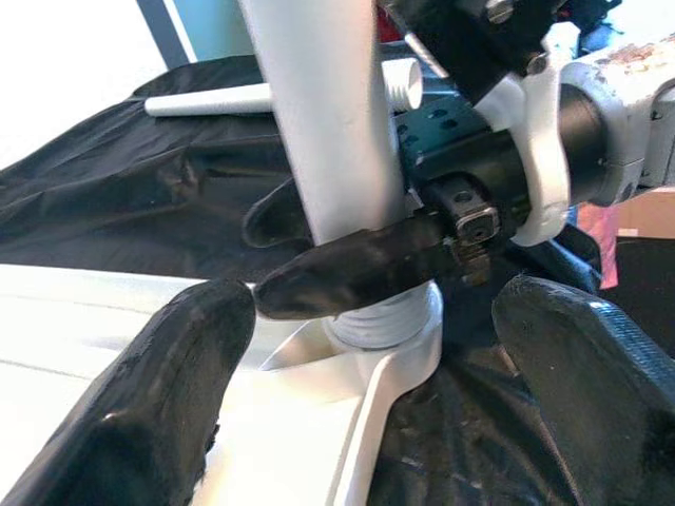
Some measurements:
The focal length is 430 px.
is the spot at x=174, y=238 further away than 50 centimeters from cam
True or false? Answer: False
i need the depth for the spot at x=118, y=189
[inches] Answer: 17.2
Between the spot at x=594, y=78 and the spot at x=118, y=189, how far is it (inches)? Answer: 16.9
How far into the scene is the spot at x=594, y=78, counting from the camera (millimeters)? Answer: 143
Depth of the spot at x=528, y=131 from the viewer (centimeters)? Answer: 12.9
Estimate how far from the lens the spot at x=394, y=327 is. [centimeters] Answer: 17.4
